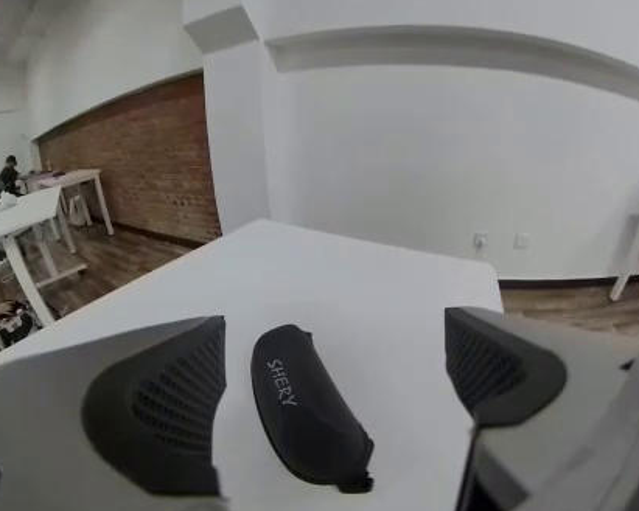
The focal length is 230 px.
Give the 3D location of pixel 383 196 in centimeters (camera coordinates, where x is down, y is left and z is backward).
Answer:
(-32.9, -36.5, -127.4)

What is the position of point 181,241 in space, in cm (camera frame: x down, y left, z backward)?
(-8.6, 120.7, -189.1)

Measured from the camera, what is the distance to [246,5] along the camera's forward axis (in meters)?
0.670

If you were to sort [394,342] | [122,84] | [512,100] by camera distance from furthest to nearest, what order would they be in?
[122,84]
[512,100]
[394,342]

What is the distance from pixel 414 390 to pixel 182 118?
6.281 feet

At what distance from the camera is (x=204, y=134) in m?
1.370

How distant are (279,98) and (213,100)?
379 millimetres

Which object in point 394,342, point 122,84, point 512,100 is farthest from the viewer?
point 122,84

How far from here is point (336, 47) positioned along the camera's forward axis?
0.927 m

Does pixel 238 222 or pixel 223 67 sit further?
pixel 238 222

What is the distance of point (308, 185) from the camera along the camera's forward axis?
53.73 inches

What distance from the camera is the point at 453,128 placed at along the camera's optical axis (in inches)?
38.87

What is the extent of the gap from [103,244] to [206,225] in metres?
1.257

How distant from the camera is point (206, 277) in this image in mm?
392

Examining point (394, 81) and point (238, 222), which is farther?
point (238, 222)

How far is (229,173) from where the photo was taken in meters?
1.249

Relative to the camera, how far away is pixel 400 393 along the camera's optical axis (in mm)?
225

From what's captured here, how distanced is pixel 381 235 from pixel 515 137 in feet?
3.083

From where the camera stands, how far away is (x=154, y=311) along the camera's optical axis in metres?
0.312

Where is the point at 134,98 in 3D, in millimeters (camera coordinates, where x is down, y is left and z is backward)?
(-1237, 1587, -1377)

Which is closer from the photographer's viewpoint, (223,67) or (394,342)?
(394,342)

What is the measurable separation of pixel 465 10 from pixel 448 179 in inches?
33.46

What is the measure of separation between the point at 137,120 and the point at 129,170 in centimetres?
49.4
